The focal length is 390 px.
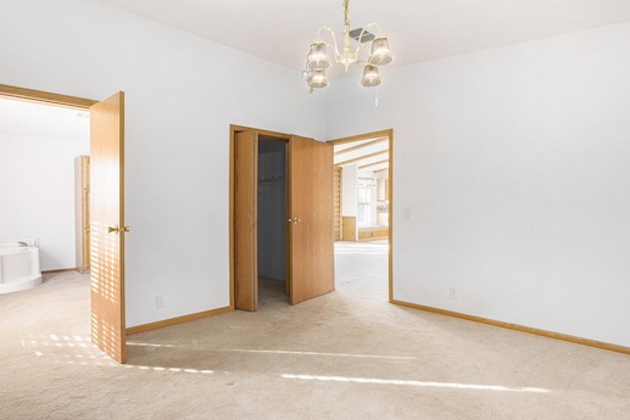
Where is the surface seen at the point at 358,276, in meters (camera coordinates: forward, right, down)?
(6.49, 0.73, 1.14)

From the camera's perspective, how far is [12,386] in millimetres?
2393

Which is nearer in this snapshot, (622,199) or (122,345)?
(122,345)

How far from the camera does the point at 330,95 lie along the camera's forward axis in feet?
17.6

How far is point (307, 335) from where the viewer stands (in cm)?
352

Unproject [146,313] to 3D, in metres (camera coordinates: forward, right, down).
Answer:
(3.56, -1.61, 0.99)

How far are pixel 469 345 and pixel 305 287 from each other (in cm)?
207

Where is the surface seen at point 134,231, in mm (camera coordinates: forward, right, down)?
(3478, -1672, 205)

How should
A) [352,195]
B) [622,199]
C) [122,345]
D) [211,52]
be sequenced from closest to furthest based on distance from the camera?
[122,345] < [622,199] < [211,52] < [352,195]

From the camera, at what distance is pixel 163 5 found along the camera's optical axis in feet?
10.9

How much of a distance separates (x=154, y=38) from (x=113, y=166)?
58.6 inches

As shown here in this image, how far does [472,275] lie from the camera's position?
4146mm

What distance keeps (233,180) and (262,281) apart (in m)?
2.42

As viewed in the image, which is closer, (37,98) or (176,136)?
(37,98)

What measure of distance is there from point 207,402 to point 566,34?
13.8 feet

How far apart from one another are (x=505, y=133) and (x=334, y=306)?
259 centimetres

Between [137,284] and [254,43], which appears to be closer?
[137,284]

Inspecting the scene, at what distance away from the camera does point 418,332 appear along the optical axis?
3670 millimetres

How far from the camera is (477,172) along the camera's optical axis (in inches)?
162

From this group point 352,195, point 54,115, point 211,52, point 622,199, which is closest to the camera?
point 622,199

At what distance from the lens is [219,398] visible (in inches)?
90.7

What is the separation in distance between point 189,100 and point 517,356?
12.4 feet

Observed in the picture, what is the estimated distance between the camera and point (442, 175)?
4.35 meters
